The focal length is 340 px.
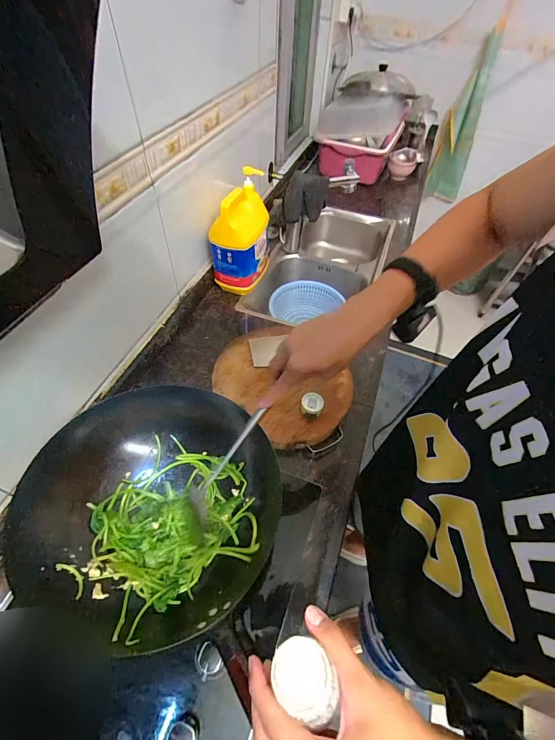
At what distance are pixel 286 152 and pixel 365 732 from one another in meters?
2.342

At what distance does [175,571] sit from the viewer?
51.4 cm

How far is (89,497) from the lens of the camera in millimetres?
581

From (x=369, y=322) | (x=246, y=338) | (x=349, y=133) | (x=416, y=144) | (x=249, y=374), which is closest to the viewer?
(x=369, y=322)

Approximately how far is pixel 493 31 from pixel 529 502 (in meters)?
2.429

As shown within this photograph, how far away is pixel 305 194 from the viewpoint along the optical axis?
1119mm

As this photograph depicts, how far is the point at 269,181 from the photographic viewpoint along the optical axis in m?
1.414

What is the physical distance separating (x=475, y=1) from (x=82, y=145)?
207.0 cm

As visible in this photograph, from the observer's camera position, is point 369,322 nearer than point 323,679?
No

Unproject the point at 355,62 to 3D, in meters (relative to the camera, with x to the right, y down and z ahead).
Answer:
(0.440, -1.738, 1.901)

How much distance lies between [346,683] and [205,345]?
31.60 inches

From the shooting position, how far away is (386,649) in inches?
23.18

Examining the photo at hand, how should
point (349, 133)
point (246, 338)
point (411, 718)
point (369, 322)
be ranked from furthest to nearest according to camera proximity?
point (349, 133) → point (246, 338) → point (369, 322) → point (411, 718)

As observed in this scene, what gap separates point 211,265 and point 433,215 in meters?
1.772

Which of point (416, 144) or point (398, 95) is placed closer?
point (398, 95)

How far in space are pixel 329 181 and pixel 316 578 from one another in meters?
1.088

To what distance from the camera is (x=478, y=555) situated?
0.964ft

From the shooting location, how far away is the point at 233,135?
39.92 inches

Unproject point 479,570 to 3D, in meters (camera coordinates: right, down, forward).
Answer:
(0.174, 0.173, 0.291)

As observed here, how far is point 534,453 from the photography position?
0.808 ft

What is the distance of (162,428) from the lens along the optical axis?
66.0 centimetres

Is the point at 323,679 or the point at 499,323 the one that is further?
the point at 499,323

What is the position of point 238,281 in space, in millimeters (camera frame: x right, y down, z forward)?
(-121, -274, 1036)
